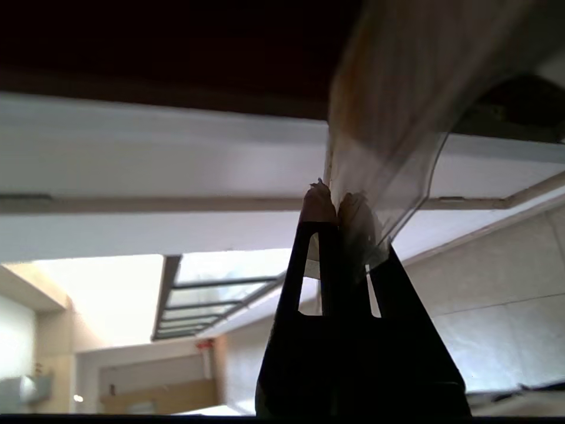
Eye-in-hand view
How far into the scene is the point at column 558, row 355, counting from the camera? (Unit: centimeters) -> 135.4 centimeters.
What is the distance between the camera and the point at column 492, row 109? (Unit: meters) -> Approximately 0.334 meters.
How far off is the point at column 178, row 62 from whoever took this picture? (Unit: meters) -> It's about 0.295 meters away.
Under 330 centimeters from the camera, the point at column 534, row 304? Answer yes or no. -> yes
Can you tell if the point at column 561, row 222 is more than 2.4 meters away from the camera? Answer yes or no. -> no
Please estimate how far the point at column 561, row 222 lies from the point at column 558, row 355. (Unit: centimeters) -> My estimate is 50.3 centimeters.
